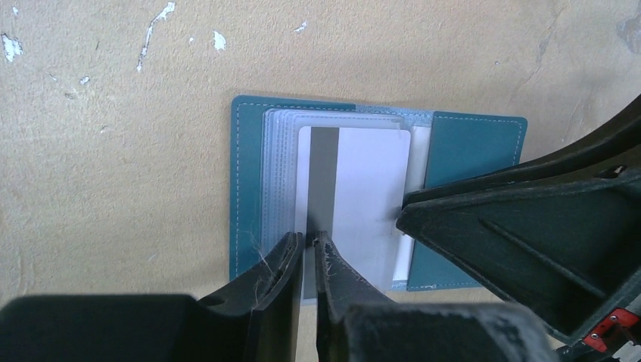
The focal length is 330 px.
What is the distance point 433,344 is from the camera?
0.029 metres

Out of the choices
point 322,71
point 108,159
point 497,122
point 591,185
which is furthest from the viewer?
point 497,122

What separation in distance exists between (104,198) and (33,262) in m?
0.037

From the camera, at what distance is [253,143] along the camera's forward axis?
0.147 metres

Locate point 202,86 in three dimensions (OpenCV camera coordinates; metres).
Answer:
(-0.050, -0.040, 0.139)

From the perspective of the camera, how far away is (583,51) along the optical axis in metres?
0.206

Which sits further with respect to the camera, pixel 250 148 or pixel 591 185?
pixel 250 148

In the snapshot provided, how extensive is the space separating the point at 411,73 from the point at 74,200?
0.542ft

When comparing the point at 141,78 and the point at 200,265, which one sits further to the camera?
the point at 200,265

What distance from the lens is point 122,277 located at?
14.4cm

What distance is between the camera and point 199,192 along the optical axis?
0.484ft

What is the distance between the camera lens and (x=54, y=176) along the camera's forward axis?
0.128 m

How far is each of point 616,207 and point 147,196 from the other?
18.3 centimetres

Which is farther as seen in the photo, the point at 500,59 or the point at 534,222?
the point at 500,59

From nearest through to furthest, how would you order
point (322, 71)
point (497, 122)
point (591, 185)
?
point (591, 185) → point (322, 71) → point (497, 122)

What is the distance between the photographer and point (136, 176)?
138 mm

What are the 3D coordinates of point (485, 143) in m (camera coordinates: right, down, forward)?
(0.091, -0.020, 0.177)

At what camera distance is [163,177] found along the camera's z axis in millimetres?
141

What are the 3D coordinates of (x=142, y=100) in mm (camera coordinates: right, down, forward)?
(-73, -33, 133)

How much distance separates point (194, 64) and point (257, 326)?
11.9 centimetres

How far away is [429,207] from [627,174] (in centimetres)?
6.8

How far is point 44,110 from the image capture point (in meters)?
0.123

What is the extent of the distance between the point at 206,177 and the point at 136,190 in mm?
29
